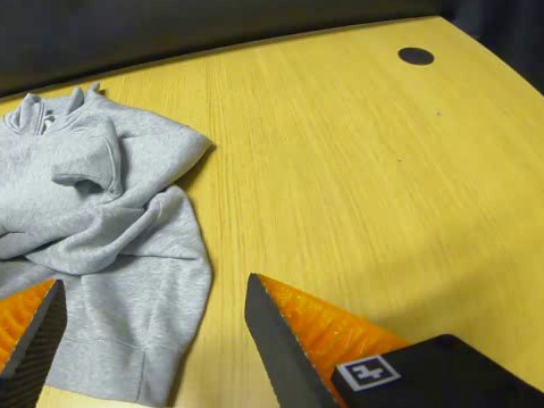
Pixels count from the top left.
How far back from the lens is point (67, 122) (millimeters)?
Somewhere near 439 millimeters.

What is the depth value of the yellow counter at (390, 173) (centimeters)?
Maybe 34.8 centimeters.

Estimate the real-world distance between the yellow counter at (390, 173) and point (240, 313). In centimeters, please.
About 20.0 centimeters.

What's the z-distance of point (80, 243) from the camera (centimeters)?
I'd estimate 27.6 centimeters.

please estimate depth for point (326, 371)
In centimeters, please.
Its depth is about 9.6 centimeters.

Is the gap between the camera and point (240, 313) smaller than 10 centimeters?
no

